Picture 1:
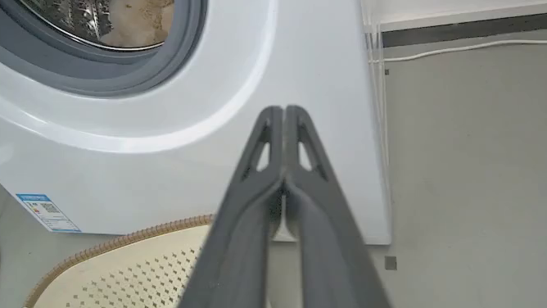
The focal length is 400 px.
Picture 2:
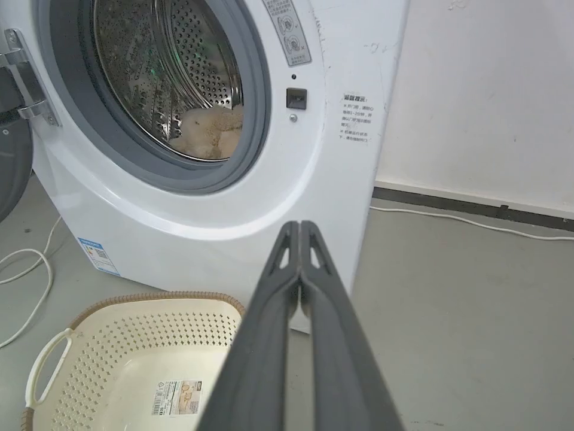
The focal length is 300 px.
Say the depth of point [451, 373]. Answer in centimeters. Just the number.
54.9
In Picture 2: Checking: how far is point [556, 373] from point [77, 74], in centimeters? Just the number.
98.3
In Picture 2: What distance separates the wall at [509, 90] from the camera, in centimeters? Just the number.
66.1
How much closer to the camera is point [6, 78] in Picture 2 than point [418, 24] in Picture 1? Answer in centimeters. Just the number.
48.5
